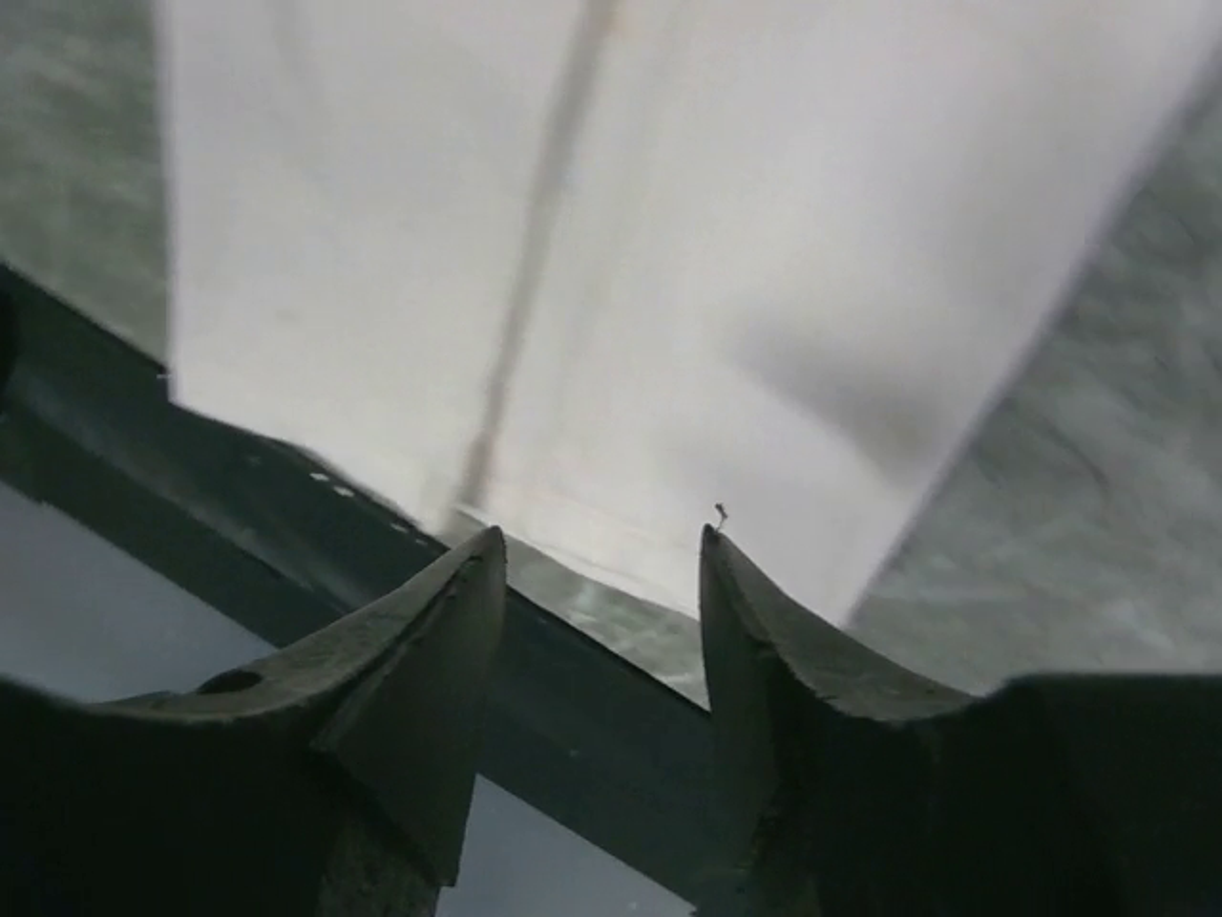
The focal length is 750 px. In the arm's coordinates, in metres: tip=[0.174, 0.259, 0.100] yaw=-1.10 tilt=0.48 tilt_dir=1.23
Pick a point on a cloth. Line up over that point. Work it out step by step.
Cloth: at (583, 276)
Spot straight below the gripper: (710, 374)
Offset right in the picture: about -0.039 m
Offset up in the picture: about 0.025 m
Picture right, in the arm's axes = (cos(yaw), sin(yaw)) = (cos(-1.10), sin(-1.10)) = (0.454, -0.891)
Picture up, in the arm's axes = (-sin(yaw), cos(yaw)) = (0.891, 0.454)
Move = offset right * picture right + offset up * picture up = -0.039 * (0.454, -0.891) + 0.025 * (0.891, 0.454) = (0.005, 0.046) m
New position = tip + move = (0.174, 0.259) + (0.005, 0.046) = (0.179, 0.305) m
Length of the move = sqrt(0.005^2 + 0.046^2) = 0.046 m
Lined up already (within 0.02 m)? 0.046 >= 0.02, so no
